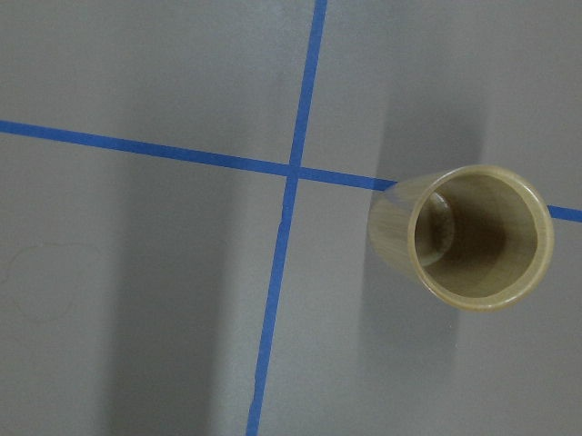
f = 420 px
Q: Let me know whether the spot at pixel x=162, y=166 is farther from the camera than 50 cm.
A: no
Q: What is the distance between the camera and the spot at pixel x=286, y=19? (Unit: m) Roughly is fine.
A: 0.35 m
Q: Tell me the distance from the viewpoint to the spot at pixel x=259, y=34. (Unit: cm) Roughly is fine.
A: 35 cm
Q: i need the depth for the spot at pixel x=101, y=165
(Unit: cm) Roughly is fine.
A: 36 cm
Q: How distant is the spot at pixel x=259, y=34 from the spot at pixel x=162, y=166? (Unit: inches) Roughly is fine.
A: 5 in
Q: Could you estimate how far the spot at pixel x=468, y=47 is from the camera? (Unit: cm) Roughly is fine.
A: 36 cm
